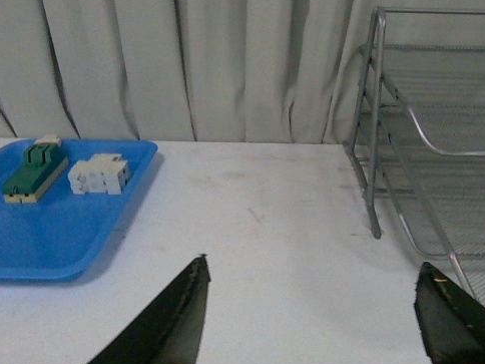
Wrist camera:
Input: How far apart, point to point, are the green-and-beige block at (x=33, y=172) and the white block at (x=98, y=174), in cm? Just the number.
Output: 10.7
Input: how wide would u say the white block at (x=98, y=174) is
[cm] Just the number.
Output: 8.6
